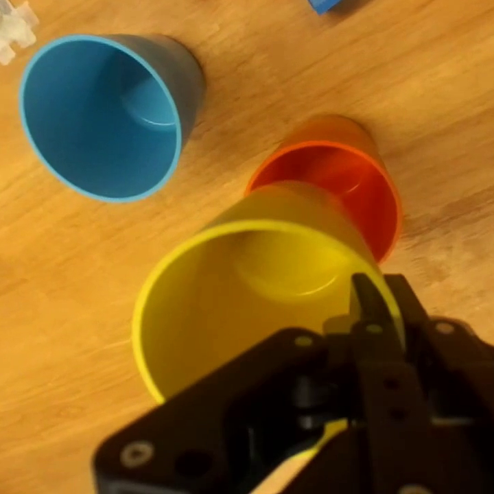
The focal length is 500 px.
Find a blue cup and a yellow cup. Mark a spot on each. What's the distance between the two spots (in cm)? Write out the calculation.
Blue cup: at (111, 93), depth ≈ 30.3 cm
Yellow cup: at (252, 280), depth ≈ 21.0 cm
Gap in the image plane ≈ 14.0 cm
Depth gap = 30.3 - 21.0 = 9.3 cm
Straight-line distance = √(gap in the image plane² + depth gap²) = √(14.0² + 9.3²) = 16.8 cm
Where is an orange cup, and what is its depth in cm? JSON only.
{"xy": [331, 136], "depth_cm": 23.9}
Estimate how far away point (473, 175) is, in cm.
30.9
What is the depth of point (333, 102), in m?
0.297
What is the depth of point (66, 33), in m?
0.297
